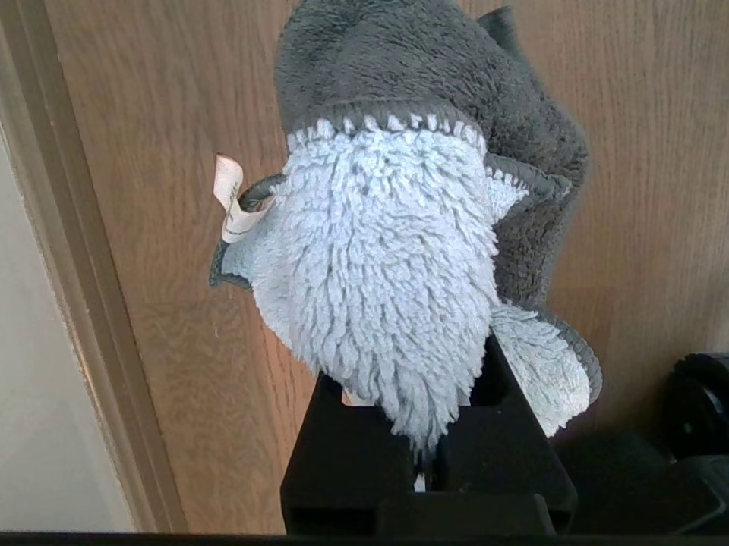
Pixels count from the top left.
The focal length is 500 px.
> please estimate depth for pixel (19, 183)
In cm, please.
Around 37.5 centimeters.
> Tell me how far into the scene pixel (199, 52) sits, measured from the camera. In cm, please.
Around 40.9 centimeters.
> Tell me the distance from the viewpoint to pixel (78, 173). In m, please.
Around 0.431 meters.
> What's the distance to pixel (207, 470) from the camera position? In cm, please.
Around 58.9 centimeters.
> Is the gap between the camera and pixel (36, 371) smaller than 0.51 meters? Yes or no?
Yes.
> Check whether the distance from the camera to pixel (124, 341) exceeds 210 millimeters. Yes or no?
Yes.
